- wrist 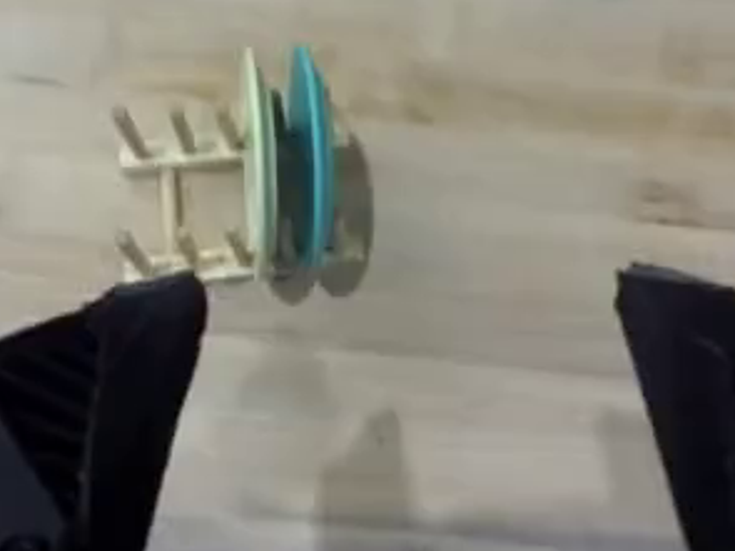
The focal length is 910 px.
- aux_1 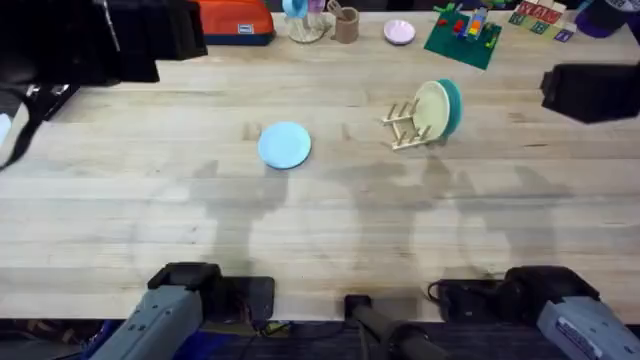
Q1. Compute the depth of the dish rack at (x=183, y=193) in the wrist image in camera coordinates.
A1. 51.2 centimeters.

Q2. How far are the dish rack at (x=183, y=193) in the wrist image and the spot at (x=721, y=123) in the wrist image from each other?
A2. 31.5 centimeters.

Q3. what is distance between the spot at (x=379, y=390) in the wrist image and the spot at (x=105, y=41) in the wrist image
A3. 26.3 centimeters.

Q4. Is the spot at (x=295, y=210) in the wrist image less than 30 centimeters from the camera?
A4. No.

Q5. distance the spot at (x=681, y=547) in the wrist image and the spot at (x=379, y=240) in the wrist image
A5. 22.3 centimeters.

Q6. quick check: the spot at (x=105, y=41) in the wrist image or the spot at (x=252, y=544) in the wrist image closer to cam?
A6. The spot at (x=252, y=544) in the wrist image.

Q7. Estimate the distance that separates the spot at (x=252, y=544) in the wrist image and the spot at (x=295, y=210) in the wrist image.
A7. 16.9 centimeters.

